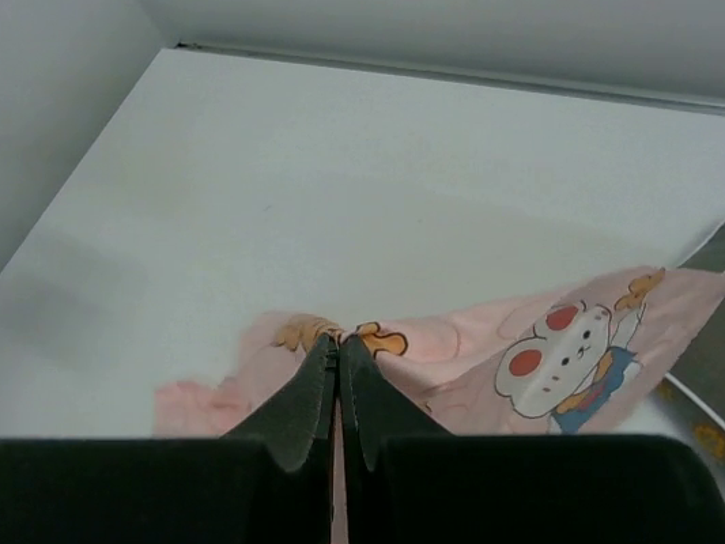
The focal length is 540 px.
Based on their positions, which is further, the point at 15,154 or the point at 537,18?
the point at 15,154

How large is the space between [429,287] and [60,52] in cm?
64.4

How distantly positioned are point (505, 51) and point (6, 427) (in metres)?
0.707

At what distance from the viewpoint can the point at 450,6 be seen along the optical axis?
0.592 metres

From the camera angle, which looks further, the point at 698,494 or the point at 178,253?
the point at 178,253

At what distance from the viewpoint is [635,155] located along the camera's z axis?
512mm

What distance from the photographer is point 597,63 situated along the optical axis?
57.5 centimetres

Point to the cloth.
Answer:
(557, 342)

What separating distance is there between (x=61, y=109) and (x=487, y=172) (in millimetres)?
632

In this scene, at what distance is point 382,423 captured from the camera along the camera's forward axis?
8.5 cm

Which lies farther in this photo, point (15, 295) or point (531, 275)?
point (15, 295)

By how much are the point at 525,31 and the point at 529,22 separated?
13 mm

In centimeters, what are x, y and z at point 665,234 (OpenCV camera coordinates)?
(26.3, -3.3, 46.9)

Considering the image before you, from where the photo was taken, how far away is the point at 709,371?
1.192 ft

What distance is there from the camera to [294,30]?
29.02 inches

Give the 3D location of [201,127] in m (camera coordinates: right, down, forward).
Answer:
(-0.218, -0.196, 0.714)

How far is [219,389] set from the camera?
51.6 cm

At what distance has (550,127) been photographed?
21.81 inches
